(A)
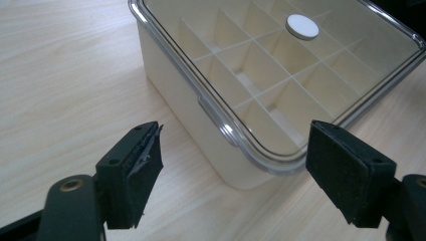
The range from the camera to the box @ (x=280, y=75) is 0.24 m.
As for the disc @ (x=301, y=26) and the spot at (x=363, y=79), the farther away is the spot at (x=363, y=79).
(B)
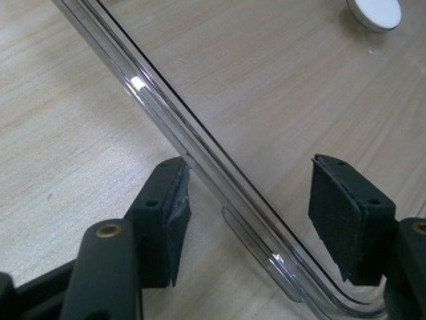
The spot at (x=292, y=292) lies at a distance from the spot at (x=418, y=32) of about 0.20 m.
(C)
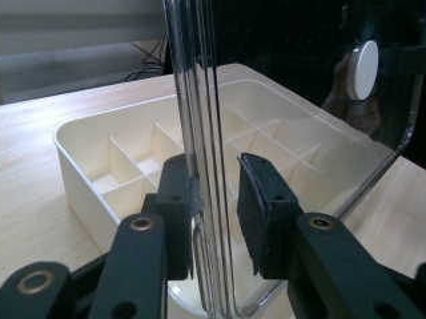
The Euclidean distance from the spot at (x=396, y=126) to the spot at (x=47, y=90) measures 1.64 m.
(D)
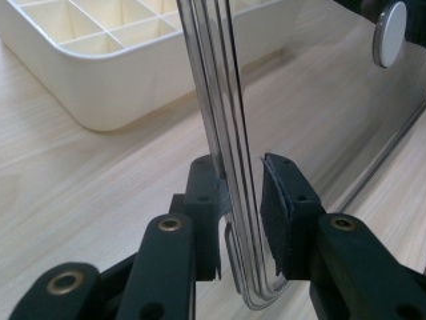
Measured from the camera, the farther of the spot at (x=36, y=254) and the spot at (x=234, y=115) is the spot at (x=36, y=254).
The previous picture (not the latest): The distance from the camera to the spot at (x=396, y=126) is 0.31 m.
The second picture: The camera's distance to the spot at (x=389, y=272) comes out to 0.07 m.
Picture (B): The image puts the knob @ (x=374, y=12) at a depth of 0.17 m.
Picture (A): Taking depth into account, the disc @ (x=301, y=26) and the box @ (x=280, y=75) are 0.05 m apart.
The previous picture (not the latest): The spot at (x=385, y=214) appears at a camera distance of 0.39 m.
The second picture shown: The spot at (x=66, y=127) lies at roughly 0.12 m from the camera.
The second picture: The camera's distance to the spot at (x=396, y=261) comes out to 0.06 m.
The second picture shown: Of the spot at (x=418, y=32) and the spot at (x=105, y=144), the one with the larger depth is the spot at (x=418, y=32).
